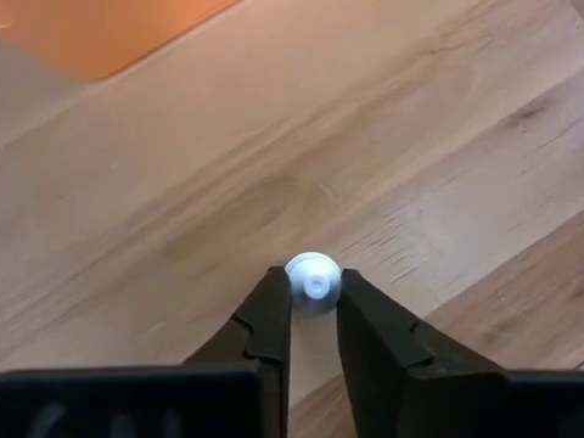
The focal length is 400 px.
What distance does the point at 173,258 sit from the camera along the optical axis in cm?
13.6

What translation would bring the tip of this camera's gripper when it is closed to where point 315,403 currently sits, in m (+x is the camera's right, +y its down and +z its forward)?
(-0.001, 0.042, 0.021)

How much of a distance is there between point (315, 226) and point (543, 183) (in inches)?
3.36

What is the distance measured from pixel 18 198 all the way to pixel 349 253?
11.9 centimetres

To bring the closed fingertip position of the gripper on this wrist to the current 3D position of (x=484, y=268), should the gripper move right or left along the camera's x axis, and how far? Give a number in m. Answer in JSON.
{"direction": "right", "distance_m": 0.060}

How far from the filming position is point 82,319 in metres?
0.132

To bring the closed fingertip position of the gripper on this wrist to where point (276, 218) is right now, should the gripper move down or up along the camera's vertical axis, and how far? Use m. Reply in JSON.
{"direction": "up", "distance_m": 0.020}

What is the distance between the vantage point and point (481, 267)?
0.139 metres

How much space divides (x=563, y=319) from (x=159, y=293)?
0.141 meters

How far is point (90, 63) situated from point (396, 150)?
113 millimetres

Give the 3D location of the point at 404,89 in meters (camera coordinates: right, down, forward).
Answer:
(0.042, -0.048, 0.148)

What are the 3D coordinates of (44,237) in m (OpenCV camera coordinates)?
(-0.087, 0.007, 0.136)

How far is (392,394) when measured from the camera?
2.60 inches

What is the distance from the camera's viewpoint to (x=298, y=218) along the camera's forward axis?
5.50 inches

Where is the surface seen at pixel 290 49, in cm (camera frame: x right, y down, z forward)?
(-0.1, -6.4, 14.8)

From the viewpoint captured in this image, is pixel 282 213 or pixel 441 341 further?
pixel 282 213

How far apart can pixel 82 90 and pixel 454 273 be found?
15.0cm

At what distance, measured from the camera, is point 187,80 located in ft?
0.477

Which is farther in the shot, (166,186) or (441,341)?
(166,186)

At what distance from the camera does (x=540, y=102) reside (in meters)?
0.149

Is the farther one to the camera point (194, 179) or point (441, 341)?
point (194, 179)

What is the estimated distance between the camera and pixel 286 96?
0.146m

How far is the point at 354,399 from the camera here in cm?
8.7

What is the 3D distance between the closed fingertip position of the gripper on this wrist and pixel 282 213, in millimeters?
39

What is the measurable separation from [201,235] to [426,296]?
3.20 inches
